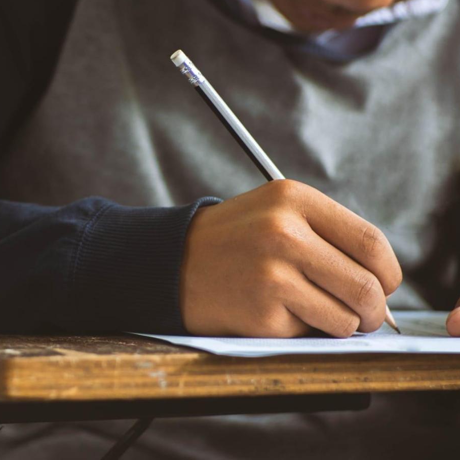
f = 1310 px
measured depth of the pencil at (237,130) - 611 millimetres
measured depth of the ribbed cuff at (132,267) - 573 millimetres
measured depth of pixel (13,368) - 473 millimetres
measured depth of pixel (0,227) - 612 millimetres
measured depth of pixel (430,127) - 886 millimetres
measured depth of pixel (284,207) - 551 millimetres
